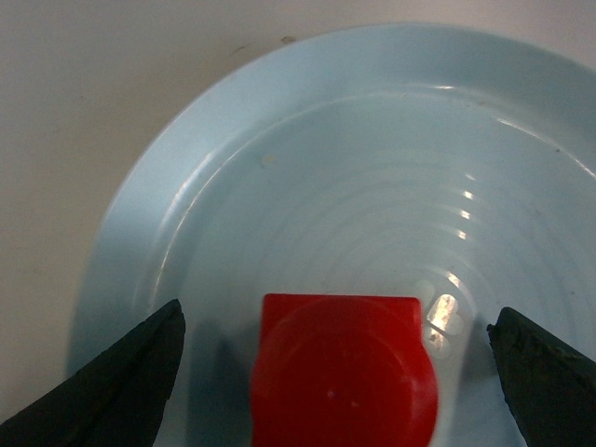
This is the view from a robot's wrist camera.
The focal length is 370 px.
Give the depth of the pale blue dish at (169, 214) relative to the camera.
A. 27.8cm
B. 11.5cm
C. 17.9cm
B. 11.5cm
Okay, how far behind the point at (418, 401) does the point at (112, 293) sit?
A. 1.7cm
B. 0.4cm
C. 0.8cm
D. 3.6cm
D. 3.6cm
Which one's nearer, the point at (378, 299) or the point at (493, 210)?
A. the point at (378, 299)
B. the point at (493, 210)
A. the point at (378, 299)
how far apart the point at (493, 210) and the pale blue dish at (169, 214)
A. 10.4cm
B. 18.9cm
A. 10.4cm
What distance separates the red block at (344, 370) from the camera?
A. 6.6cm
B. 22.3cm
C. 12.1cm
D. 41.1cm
A. 6.6cm
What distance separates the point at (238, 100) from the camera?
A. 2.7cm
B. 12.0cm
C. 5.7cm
B. 12.0cm
